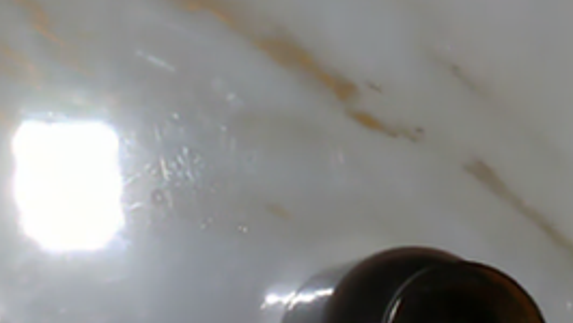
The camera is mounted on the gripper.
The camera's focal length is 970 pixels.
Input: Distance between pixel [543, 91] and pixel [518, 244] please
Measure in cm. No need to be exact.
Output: around 6 centimetres
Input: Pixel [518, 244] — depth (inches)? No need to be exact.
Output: around 14 inches
